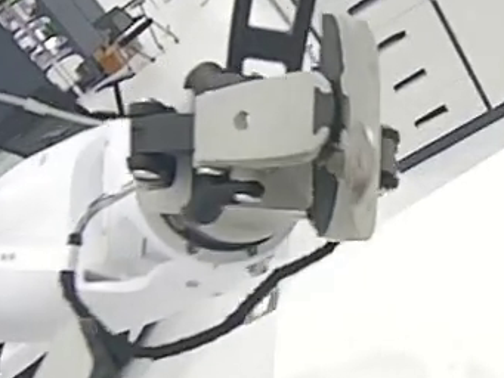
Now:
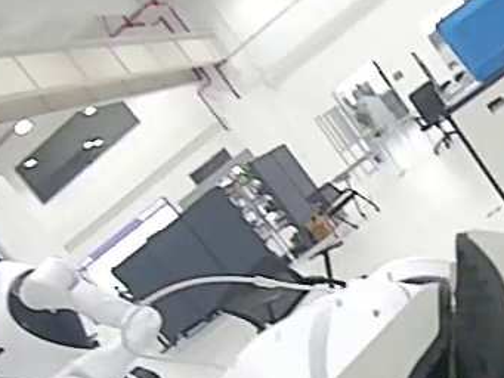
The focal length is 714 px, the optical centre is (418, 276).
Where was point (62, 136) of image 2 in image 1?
out of view
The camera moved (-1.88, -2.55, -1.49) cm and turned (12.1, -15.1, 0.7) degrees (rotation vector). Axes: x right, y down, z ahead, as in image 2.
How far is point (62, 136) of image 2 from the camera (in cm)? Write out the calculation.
Same point in image 1: out of view, so can't triangulate
Depth ≈ 594.8 cm
